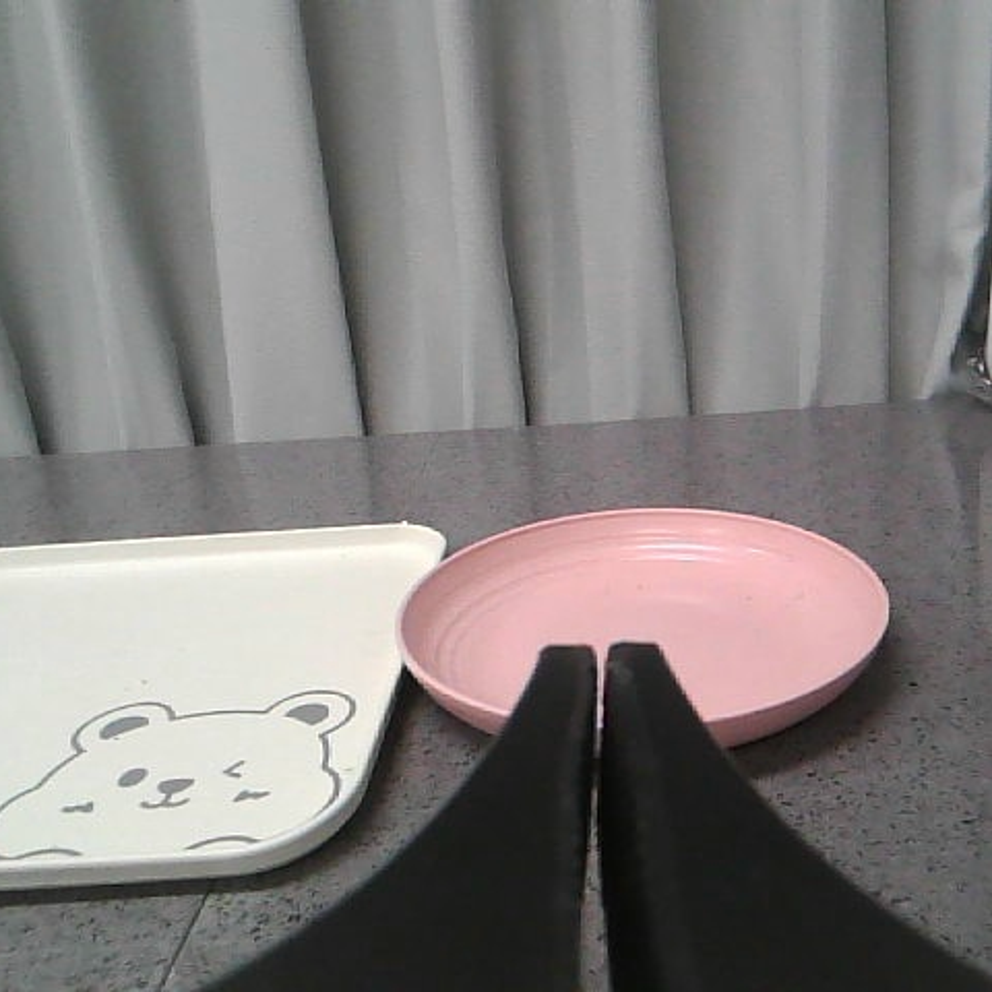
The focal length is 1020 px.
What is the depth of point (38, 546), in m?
0.552
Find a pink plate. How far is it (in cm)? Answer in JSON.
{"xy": [765, 614], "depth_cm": 44.2}
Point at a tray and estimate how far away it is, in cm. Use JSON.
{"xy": [164, 703], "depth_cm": 40.6}
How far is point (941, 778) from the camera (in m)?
0.338
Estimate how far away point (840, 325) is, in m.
0.781
